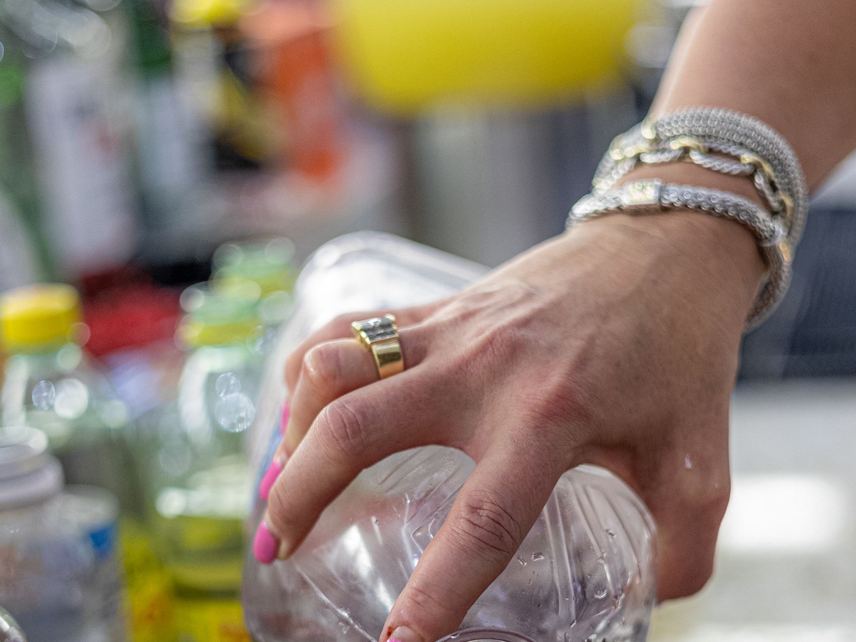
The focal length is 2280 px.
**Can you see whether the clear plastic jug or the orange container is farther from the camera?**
the orange container

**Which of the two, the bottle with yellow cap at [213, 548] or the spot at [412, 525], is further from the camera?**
the bottle with yellow cap at [213, 548]

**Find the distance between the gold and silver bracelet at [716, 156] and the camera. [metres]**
approx. 0.715 meters

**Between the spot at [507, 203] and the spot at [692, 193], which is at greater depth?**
the spot at [507, 203]

